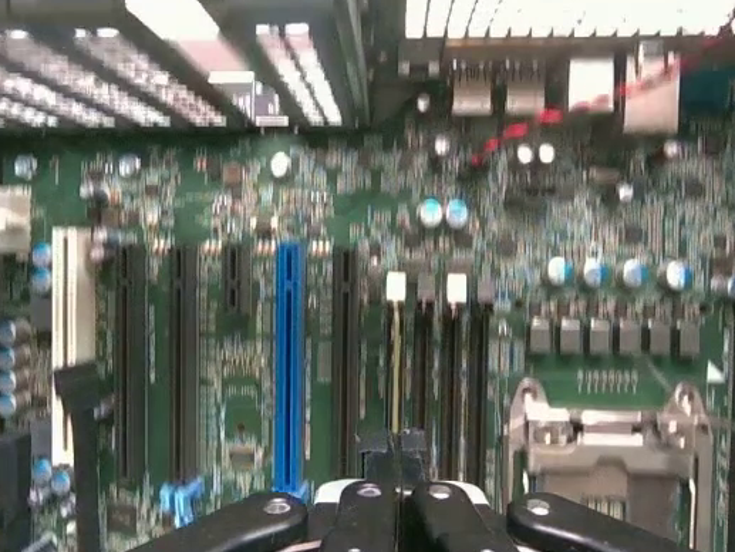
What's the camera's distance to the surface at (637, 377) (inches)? 8.1 inches
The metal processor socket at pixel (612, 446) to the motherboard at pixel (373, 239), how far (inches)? 4.4 inches
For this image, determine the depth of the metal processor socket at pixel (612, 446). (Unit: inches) 7.9 inches
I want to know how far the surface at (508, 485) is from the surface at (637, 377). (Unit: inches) 2.4 inches
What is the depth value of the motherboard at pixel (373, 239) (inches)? 8.2 inches
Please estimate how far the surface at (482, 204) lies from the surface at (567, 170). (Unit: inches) 1.3 inches
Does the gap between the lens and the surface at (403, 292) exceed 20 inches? no
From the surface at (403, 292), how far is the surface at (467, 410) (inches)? 2.1 inches
